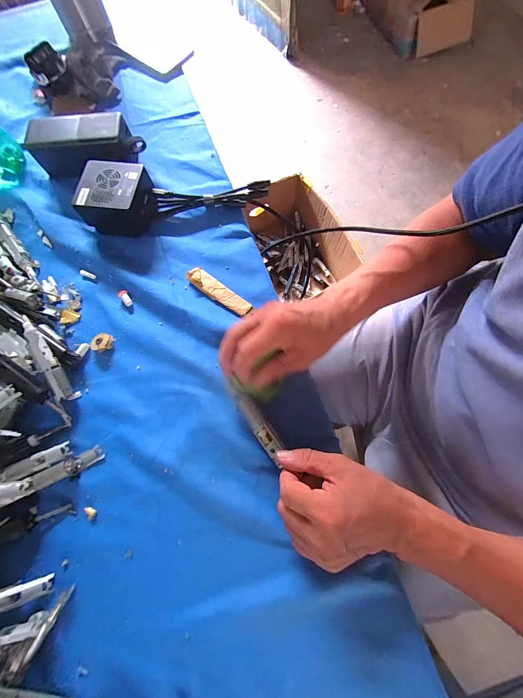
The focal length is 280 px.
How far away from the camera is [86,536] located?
274mm

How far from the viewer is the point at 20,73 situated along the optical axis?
464mm

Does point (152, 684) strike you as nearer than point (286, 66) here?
Yes

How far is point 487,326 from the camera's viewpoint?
0.873 feet

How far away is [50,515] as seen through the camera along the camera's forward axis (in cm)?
27.6

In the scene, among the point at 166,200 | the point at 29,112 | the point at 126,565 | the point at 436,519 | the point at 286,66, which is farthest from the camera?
the point at 286,66

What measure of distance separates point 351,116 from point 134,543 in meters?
1.567

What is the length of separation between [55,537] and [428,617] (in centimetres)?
43.3

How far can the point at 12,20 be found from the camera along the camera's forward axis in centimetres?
50.4

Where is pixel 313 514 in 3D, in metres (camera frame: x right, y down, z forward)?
(0.041, 0.130, 0.219)

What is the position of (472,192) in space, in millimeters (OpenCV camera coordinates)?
(210, -156, 277)

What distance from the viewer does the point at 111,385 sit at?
317 mm

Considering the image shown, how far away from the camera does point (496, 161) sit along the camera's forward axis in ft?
0.824

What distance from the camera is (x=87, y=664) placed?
245mm

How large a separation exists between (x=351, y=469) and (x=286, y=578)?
0.395 ft

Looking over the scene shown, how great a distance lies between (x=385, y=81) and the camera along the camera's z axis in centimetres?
123.9

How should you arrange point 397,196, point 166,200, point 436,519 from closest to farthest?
1. point 436,519
2. point 166,200
3. point 397,196

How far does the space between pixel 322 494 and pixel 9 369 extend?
32.6cm

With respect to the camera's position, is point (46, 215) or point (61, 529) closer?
point (61, 529)

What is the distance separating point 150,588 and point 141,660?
51mm

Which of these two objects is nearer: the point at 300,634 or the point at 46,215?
the point at 300,634

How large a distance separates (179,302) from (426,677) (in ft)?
1.377

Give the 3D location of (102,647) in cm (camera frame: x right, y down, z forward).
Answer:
(-14.3, 26.8, 24.9)
